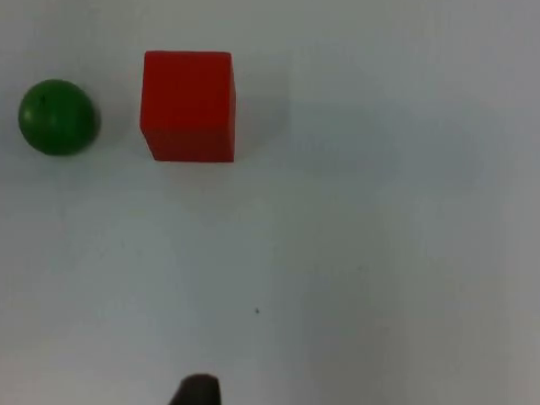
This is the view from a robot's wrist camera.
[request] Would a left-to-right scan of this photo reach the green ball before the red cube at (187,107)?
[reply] yes
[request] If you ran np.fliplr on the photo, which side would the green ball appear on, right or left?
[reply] right
